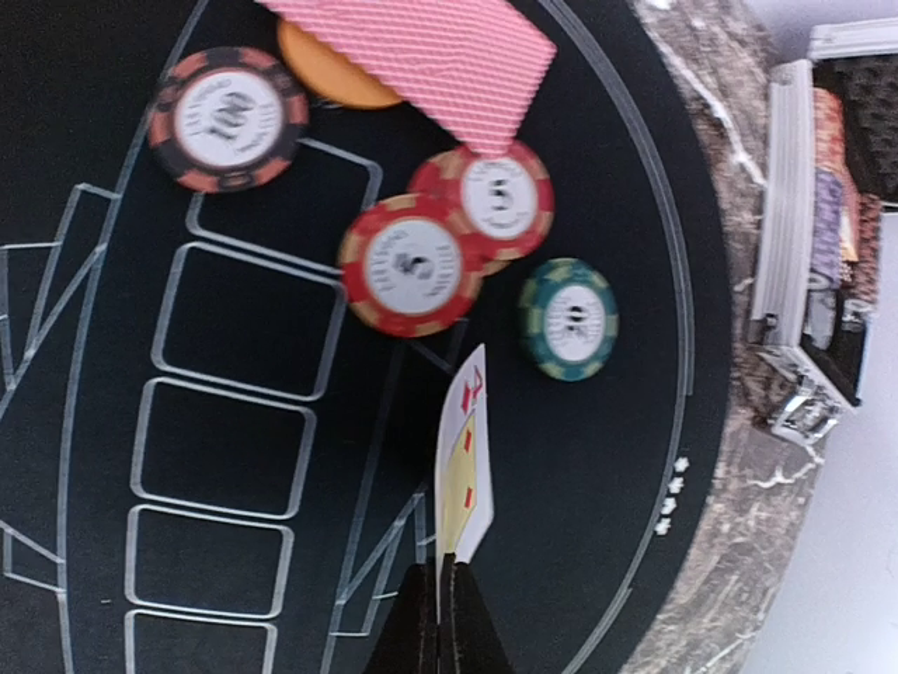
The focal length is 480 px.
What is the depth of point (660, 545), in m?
0.21
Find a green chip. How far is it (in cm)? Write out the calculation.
Position in the image: (568, 318)
Edges: (568, 259), (568, 381)
Span in the image = 381 - 259 = 122 px
True span ≈ 4.2 cm
Depth = focal length · true span / span in the image = 480 · 4.2 / 122 = 16.5 cm
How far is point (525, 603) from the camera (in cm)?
17.2
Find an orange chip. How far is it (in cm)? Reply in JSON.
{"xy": [331, 80], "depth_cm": 11.7}
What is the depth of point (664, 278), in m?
0.19
